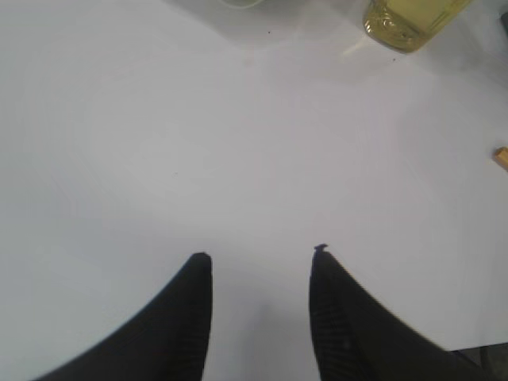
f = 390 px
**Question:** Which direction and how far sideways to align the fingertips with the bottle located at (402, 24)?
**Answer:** 0.122 m right

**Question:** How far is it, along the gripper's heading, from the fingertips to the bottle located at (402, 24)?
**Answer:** 0.258 m

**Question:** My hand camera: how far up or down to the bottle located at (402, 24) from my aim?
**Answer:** 0.074 m up

